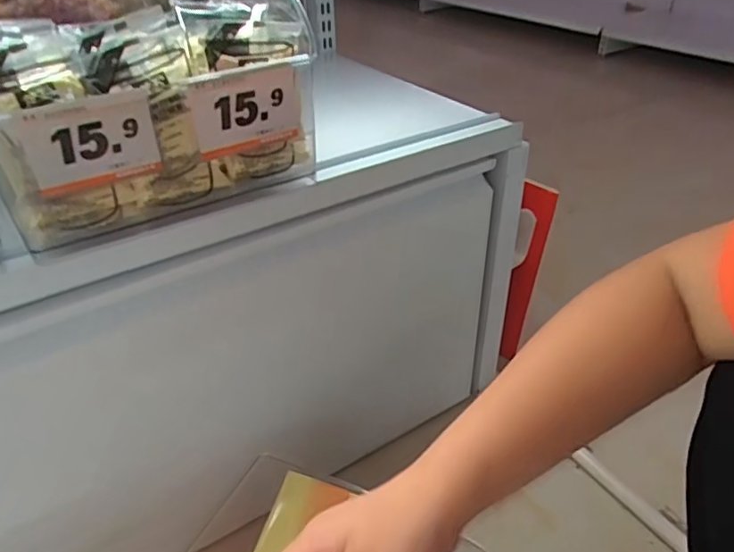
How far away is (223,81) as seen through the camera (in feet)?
1.33

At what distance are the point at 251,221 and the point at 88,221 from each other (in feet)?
0.41

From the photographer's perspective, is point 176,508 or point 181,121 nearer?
point 181,121

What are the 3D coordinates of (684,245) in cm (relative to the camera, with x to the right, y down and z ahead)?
(18.3, -1.8, 33.2)

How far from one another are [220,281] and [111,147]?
0.15 meters

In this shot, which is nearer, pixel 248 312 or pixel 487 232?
pixel 248 312

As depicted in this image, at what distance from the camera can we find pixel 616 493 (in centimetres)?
65.5

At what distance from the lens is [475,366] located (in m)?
0.78

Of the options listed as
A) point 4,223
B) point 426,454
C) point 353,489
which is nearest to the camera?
point 426,454

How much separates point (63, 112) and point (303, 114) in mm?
175

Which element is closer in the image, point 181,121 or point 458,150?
point 181,121

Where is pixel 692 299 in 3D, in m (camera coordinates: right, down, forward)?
(0.180, 0.013, 0.320)

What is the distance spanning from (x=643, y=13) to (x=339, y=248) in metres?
1.81

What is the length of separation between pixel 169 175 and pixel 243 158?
61mm

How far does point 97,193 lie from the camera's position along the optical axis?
15.85 inches

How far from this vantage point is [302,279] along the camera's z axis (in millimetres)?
557

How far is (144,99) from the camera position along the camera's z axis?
1.262ft

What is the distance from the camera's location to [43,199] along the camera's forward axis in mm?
383

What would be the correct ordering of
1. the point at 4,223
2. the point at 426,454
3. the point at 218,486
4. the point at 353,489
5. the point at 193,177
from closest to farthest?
the point at 426,454
the point at 4,223
the point at 193,177
the point at 353,489
the point at 218,486

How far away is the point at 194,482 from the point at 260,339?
16.8 centimetres

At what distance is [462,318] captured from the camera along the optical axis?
73.6 centimetres

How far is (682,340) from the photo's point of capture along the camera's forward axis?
319 mm

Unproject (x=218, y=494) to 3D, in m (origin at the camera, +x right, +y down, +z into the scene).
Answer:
(-0.159, 0.234, 0.612)
